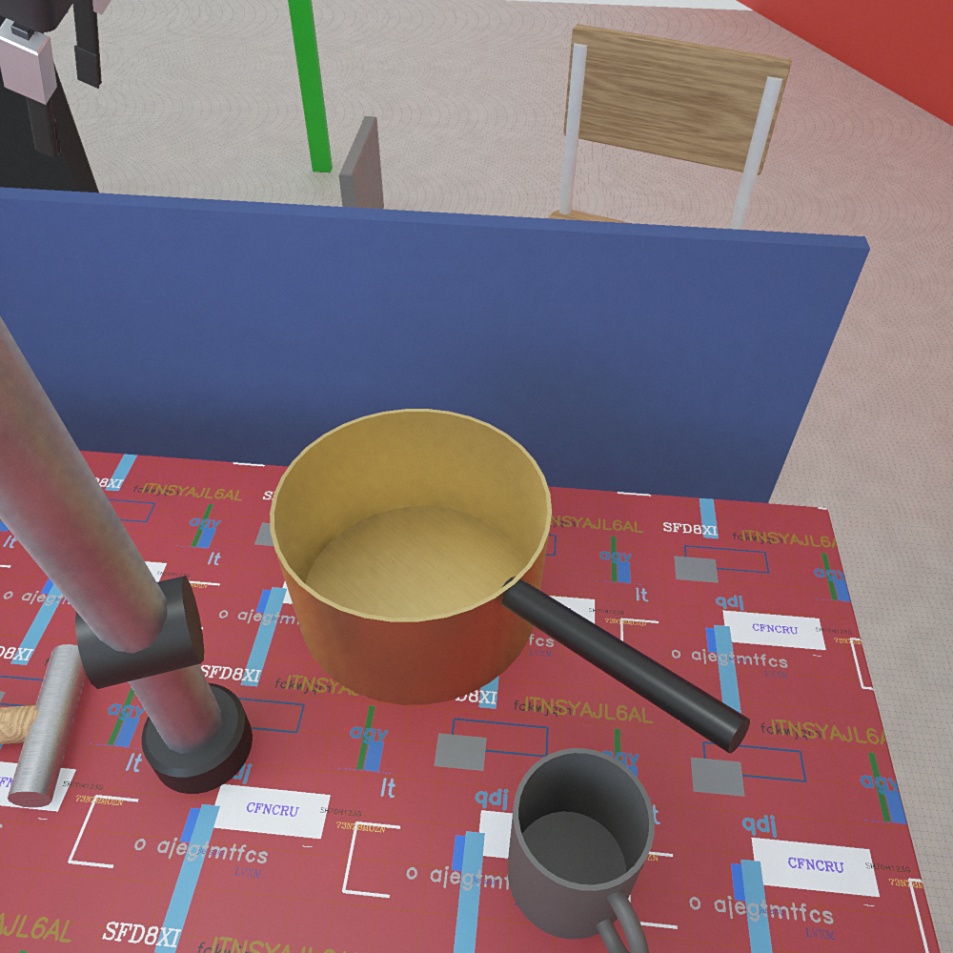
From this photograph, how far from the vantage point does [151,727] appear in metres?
0.560

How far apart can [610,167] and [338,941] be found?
2935mm

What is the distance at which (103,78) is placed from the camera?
3.523 metres

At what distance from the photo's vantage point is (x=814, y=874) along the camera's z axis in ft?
1.746

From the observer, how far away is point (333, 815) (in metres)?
0.555

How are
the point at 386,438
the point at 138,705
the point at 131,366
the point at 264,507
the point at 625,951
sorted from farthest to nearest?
the point at 131,366 → the point at 264,507 → the point at 386,438 → the point at 138,705 → the point at 625,951

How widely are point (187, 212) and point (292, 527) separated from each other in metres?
0.332

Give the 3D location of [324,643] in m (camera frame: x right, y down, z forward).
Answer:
(-0.107, 0.118, 0.586)

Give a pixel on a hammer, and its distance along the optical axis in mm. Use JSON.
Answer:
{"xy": [44, 729], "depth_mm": 567}

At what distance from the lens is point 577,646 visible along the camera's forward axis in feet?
1.669

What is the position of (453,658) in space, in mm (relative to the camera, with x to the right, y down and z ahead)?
(-16, 124, 569)

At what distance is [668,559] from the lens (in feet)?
2.310

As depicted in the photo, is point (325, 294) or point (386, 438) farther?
point (325, 294)

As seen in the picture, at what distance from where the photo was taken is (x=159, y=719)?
0.514 meters

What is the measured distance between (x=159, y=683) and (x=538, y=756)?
0.858 feet

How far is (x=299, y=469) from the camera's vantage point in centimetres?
62.7

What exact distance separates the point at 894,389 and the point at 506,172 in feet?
5.055

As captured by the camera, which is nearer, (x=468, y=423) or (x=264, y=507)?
(x=468, y=423)
